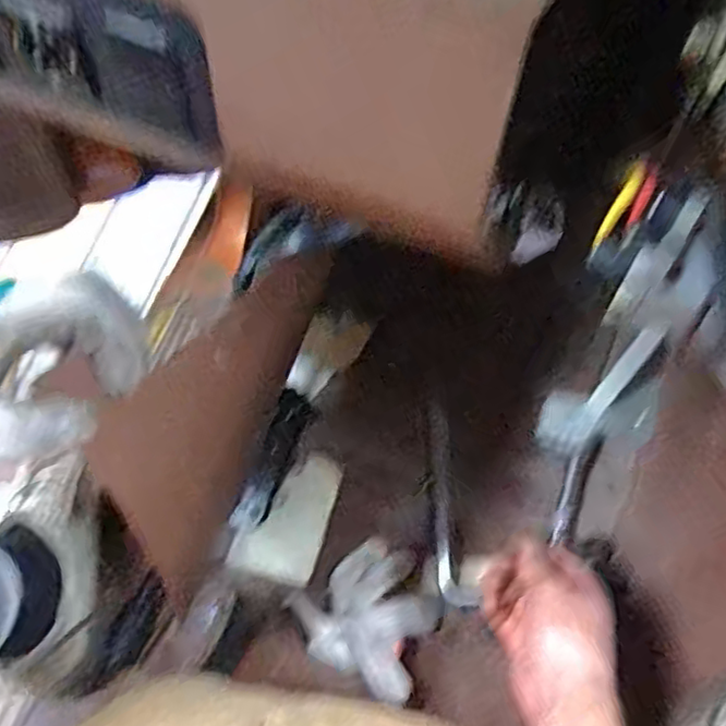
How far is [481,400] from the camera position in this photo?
68.7 cm

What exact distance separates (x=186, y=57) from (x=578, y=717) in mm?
403

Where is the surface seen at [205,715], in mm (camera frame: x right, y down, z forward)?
(-99, 223, 444)

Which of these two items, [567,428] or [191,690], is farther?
[191,690]

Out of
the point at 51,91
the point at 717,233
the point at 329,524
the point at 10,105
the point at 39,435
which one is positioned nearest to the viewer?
the point at 717,233

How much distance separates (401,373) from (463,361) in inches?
2.49

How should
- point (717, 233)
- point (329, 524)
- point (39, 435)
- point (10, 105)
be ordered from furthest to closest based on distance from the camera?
point (329, 524) > point (39, 435) > point (10, 105) > point (717, 233)

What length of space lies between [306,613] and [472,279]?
1.122 ft

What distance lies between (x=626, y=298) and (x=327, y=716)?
14.84 inches

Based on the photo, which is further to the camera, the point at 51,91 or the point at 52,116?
the point at 52,116

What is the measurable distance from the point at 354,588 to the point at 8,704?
1.102ft

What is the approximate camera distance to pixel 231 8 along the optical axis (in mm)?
198

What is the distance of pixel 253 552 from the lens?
26.22 inches

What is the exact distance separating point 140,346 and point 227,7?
19.7 cm

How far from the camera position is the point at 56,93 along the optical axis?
244 millimetres

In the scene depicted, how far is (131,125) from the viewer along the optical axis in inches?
10.05

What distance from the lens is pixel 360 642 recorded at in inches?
23.42

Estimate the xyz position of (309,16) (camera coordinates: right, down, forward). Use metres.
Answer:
(-0.016, -0.102, 0.205)

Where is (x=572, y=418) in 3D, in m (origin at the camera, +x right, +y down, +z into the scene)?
(0.062, 0.016, 0.201)

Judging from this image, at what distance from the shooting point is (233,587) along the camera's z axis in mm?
654

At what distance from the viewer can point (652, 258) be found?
0.191 metres

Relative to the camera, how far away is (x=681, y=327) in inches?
7.66

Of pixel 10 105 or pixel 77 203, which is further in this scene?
pixel 77 203
